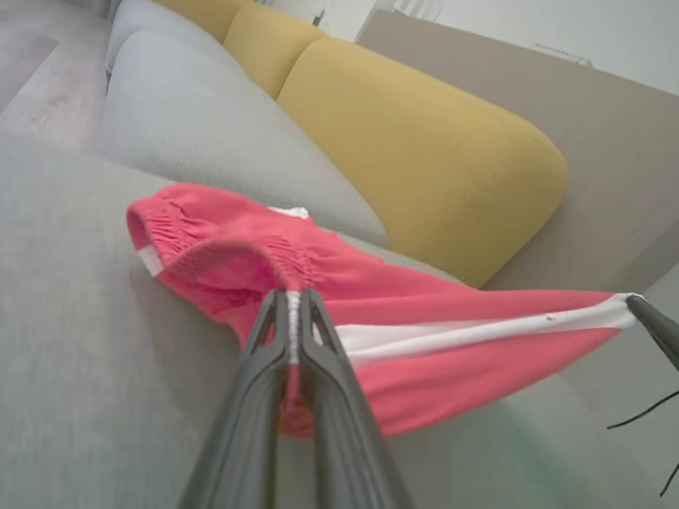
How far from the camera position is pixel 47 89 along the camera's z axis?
1147 mm

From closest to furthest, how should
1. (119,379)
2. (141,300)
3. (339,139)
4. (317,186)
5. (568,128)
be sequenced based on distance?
(119,379)
(141,300)
(317,186)
(568,128)
(339,139)

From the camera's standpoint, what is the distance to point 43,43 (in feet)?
4.793

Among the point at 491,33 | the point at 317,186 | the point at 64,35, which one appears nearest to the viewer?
the point at 317,186

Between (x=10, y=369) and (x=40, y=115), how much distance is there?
4.173 feet

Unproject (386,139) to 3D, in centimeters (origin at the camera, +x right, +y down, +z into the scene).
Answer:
(12.0, -29.9, 96.7)

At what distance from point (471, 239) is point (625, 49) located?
848mm

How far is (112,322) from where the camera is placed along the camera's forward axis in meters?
0.164

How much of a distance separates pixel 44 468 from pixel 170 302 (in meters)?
0.103

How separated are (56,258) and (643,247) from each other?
0.997 m

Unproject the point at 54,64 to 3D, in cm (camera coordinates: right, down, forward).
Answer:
(-119.1, -80.5, 134.5)

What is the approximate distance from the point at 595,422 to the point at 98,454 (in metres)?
0.596

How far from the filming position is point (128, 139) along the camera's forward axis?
0.508 meters

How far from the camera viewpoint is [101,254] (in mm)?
195

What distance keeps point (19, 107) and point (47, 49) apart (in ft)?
2.445

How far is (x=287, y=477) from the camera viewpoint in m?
0.159

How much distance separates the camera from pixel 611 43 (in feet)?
3.831

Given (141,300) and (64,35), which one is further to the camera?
(64,35)

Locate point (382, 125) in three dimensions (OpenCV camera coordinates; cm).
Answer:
(11.2, -34.8, 99.7)

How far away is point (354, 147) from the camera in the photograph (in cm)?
105.4

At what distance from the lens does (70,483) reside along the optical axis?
0.107 meters

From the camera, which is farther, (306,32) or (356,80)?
(306,32)

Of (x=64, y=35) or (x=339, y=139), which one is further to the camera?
(x=64, y=35)
